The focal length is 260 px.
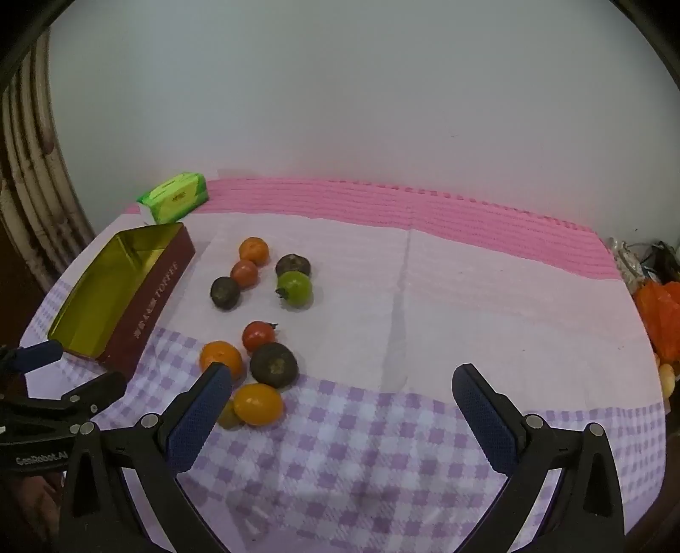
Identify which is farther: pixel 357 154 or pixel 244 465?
pixel 357 154

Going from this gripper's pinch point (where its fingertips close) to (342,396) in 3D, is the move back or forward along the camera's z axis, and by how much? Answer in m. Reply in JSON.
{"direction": "forward", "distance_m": 0.083}

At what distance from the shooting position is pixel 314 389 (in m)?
0.22

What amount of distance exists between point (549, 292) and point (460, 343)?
17.3 centimetres

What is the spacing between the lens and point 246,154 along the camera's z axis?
494 mm

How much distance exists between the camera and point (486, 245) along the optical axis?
33.6 cm

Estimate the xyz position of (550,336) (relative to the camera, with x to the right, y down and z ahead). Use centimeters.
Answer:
(24.3, 5.6, 23.0)

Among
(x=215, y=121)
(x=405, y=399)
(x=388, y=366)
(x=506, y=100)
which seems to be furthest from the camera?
(x=215, y=121)

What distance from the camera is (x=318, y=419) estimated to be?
199mm

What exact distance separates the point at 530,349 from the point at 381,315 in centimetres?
17.3

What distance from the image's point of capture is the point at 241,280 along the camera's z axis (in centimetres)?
29.1

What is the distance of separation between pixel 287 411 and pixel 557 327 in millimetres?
315

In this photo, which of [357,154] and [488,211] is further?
[357,154]

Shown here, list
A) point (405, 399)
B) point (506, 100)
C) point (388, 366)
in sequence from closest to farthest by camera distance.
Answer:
point (405, 399)
point (388, 366)
point (506, 100)

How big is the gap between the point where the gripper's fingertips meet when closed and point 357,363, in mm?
110

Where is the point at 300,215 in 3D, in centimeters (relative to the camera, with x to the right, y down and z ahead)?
(-6.3, -11.3, 39.7)

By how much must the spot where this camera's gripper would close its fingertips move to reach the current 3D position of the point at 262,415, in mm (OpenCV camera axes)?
(-62, 62, 52)

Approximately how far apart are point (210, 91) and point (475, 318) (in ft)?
2.05

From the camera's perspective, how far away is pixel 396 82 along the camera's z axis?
1.104 ft

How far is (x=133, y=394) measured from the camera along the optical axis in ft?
0.67

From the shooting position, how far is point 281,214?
0.40 m

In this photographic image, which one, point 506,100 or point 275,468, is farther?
point 506,100

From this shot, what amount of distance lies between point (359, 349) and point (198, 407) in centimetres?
18.1

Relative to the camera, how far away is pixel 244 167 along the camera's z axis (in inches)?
20.44

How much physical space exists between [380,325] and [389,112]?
0.37 metres

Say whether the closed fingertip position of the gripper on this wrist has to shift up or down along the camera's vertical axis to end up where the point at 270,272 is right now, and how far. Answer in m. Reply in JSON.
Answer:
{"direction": "up", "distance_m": 0.056}

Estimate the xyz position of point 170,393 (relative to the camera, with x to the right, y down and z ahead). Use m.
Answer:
(-0.173, 0.106, 0.209)
